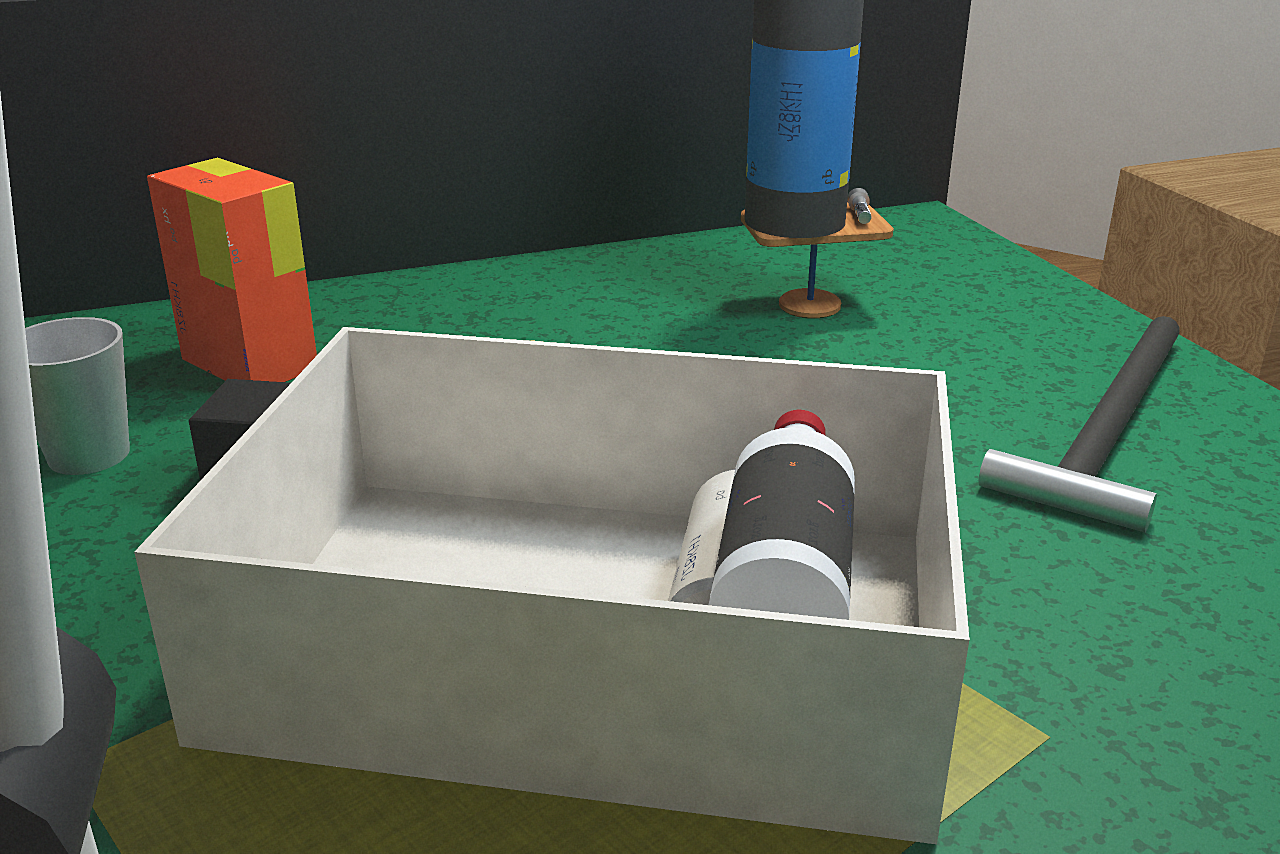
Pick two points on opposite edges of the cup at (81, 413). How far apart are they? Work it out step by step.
Real size ≈ 11.3 cm
Endpoints: (72, 318), (88, 473)
Apparent size = sqrt((88 - 72)^2 + (473 - 318)^2) = 156 px
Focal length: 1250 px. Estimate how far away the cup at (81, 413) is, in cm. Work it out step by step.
Distance from the camera = focal length * real size / apparent size = 1250 * 11.3 / 156 = 90.5 cm
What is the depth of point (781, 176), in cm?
104.0
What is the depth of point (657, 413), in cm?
79.5
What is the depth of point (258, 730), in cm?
62.7
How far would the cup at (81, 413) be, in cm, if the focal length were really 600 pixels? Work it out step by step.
Distance from the camera = focal length * real size / apparent size = 600 * 11.3 / 156 = 43.5 cm
